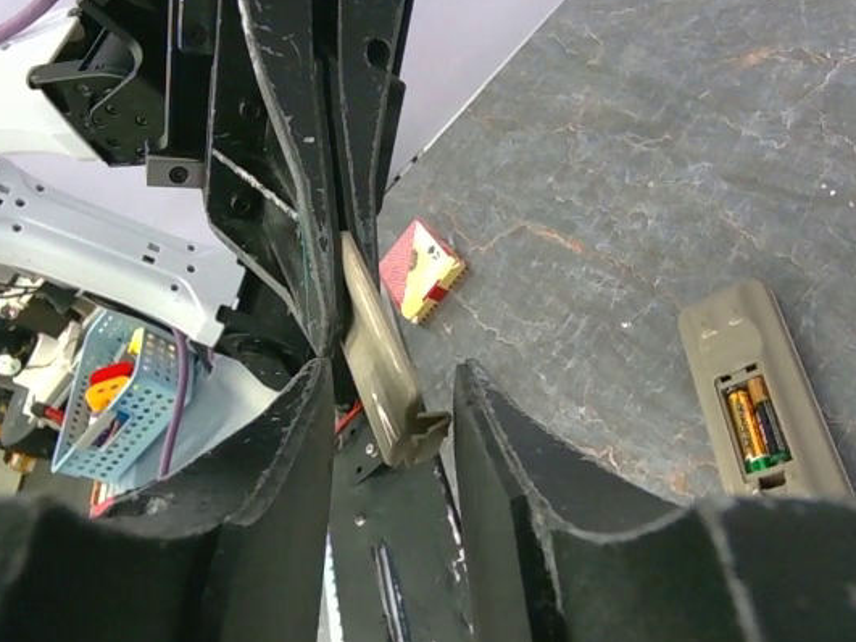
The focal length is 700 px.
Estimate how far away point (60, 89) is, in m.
0.312
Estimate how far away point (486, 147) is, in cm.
65.2
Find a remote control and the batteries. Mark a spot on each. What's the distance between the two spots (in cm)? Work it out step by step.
Remote control: pixel (753, 331), depth ≈ 34.1 cm
Batteries: pixel (753, 423), depth ≈ 32.1 cm
Gap in the image plane ≈ 4.3 cm
Depth gap = 34.1 - 32.1 = 2.0 cm
Distance = √(gap in the image plane² + depth gap²) = √(4.3² + 2.0²) = 4.7 cm
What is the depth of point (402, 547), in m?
0.476
